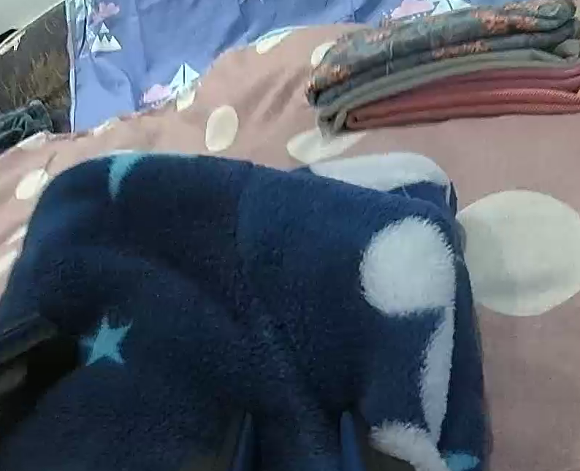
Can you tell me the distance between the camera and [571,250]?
16.3 cm

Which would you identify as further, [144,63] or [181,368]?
[144,63]

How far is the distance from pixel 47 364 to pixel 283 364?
8.6 cm

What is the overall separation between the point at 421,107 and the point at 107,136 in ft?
2.146

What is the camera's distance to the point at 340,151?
0.990 ft

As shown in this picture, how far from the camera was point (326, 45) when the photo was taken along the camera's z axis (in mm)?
581

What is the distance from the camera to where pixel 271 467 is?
0.104 metres

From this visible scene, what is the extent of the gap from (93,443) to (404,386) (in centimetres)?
9.2

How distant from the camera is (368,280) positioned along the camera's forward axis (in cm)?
12.9

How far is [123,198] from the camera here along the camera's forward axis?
174mm

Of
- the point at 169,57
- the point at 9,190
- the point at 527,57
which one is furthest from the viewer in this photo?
the point at 169,57

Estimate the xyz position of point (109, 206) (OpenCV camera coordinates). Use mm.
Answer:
(-75, -14, 176)

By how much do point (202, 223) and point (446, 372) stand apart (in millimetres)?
96

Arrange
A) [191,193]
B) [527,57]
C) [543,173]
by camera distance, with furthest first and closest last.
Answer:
[527,57] > [543,173] > [191,193]

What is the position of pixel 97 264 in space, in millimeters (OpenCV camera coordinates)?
(-75, 9, 164)

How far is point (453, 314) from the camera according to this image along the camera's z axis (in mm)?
125

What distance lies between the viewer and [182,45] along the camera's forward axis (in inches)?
39.35

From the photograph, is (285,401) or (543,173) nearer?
(285,401)

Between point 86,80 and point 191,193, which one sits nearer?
point 191,193

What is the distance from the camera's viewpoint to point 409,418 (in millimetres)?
107

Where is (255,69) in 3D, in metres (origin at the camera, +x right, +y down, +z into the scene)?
(-0.052, -0.255, 0.650)

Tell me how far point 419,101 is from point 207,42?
0.823 meters

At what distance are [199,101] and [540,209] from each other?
63.0 cm
